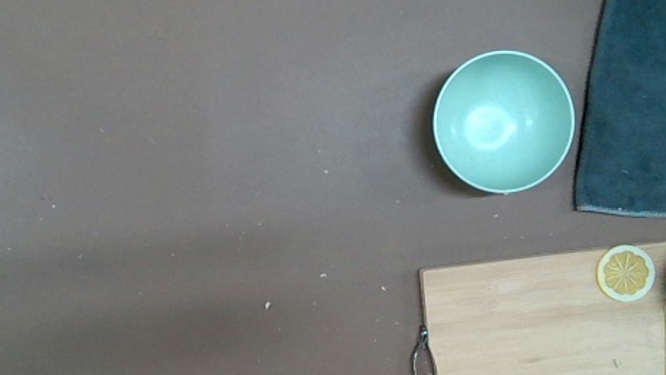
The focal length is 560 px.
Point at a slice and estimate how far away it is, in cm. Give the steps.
Pixel: (626, 273)
Edges: (605, 293), (645, 253)
Size in pixels = √((645 − 605)² + (293 − 253)²) = 57 px
Actual size ≈ 5.7 cm
Depth = focal length × actual size ÷ size in pixels = 560 × 5.7 ÷ 57 = 56.0 cm
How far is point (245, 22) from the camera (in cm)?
57.8
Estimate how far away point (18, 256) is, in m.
0.592
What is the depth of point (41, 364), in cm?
59.7
